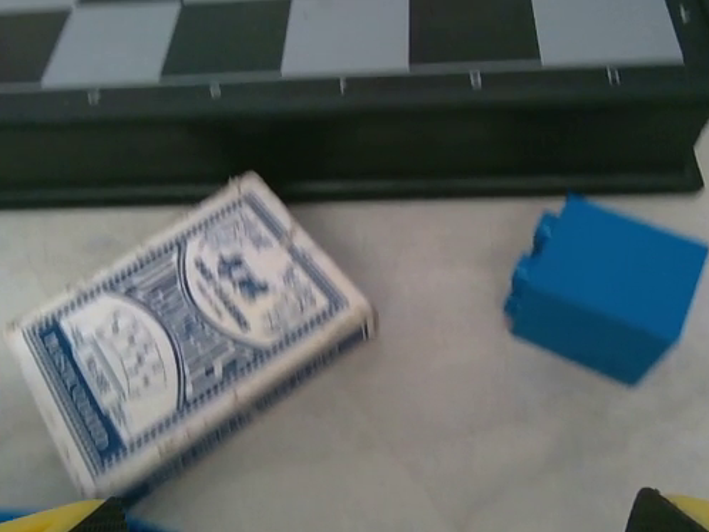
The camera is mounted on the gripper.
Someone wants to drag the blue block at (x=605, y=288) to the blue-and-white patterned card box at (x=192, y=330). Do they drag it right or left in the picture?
left
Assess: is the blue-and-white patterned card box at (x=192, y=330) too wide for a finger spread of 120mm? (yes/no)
no
